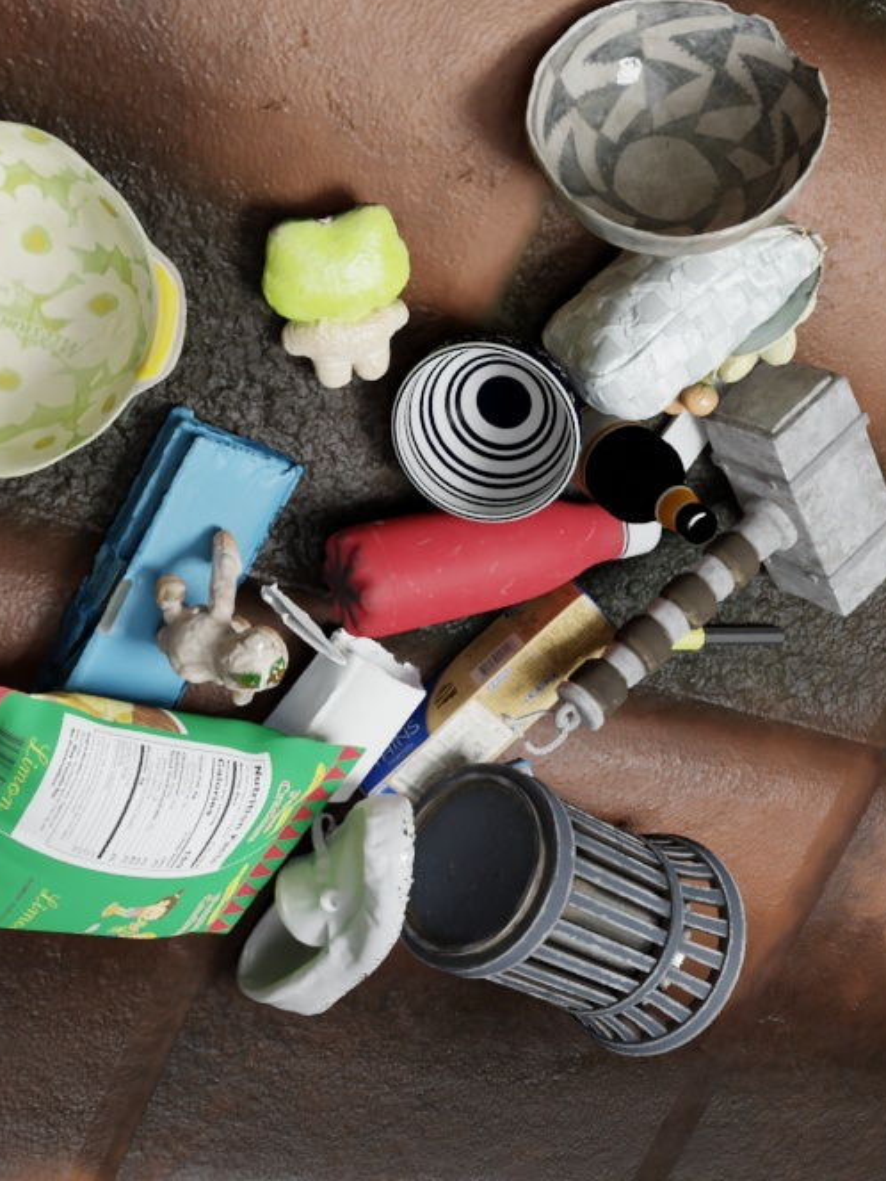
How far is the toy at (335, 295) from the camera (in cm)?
99.5
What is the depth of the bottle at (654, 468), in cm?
104.1
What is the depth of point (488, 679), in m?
1.115
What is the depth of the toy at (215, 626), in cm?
97.9
